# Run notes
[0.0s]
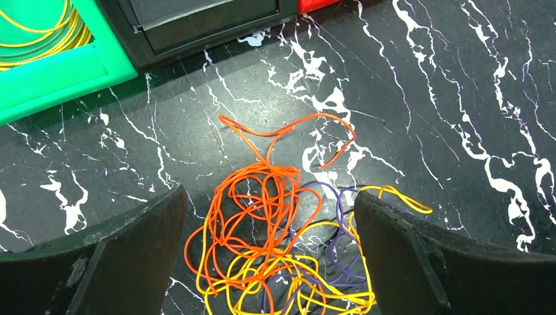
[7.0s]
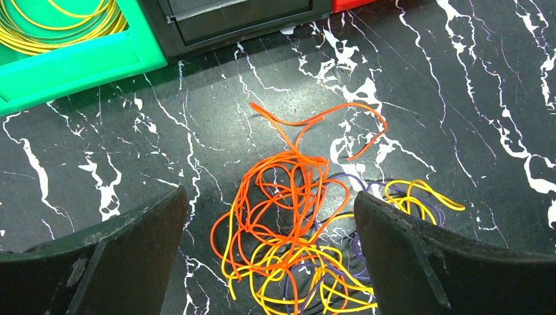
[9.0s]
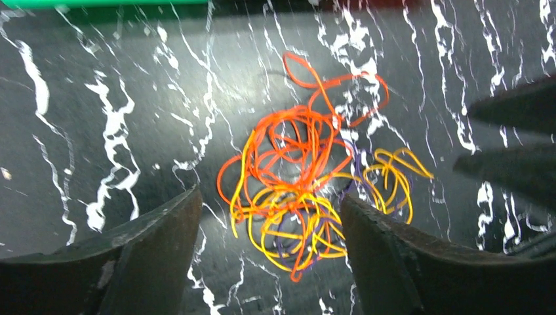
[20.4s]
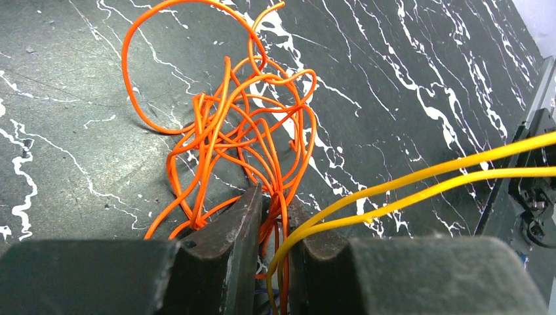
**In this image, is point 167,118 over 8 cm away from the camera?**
Yes

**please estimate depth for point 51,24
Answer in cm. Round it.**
The distance between the lens and point 51,24 is 12 cm.

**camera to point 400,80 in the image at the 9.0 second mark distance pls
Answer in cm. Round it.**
The scene depth at point 400,80 in the image at the 9.0 second mark is 28 cm.

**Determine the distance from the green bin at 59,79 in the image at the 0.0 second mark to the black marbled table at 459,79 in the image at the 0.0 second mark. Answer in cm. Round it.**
A straight line from the green bin at 59,79 in the image at the 0.0 second mark to the black marbled table at 459,79 in the image at the 0.0 second mark would be 31 cm long.

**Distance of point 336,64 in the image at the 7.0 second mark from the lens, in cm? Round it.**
The scene depth at point 336,64 in the image at the 7.0 second mark is 23 cm.

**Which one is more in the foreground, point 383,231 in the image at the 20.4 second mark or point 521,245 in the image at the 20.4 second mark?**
Between point 383,231 in the image at the 20.4 second mark and point 521,245 in the image at the 20.4 second mark, the one closer to the camera is point 383,231 in the image at the 20.4 second mark.

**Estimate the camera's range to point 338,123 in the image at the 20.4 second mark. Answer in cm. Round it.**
Point 338,123 in the image at the 20.4 second mark sits 20 cm from the camera.

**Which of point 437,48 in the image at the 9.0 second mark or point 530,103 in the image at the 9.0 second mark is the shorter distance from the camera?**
Comparing point 437,48 in the image at the 9.0 second mark and point 530,103 in the image at the 9.0 second mark, the smaller distance from the camera belongs to point 530,103 in the image at the 9.0 second mark.

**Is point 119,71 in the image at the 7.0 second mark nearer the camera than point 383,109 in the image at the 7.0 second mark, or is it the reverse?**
In the comparison between point 119,71 in the image at the 7.0 second mark and point 383,109 in the image at the 7.0 second mark, the closer to the camera is point 119,71 in the image at the 7.0 second mark.

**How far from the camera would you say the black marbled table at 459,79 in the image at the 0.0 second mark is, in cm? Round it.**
In camera coordinates, the black marbled table at 459,79 in the image at the 0.0 second mark has a depth of 25 cm.

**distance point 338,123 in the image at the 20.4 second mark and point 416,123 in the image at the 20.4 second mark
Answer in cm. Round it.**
Taking depth into account, point 338,123 in the image at the 20.4 second mark and point 416,123 in the image at the 20.4 second mark are 9 cm apart.

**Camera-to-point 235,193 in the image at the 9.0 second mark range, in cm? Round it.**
The z-distance from the camera to point 235,193 in the image at the 9.0 second mark is 23 cm.

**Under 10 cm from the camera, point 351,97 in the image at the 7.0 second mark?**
No

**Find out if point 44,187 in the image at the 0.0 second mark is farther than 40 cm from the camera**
No

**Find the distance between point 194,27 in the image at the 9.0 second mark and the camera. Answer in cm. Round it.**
The estimated depth of point 194,27 in the image at the 9.0 second mark from the camera is 22 cm.

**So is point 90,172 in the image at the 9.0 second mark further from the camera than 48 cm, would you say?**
No

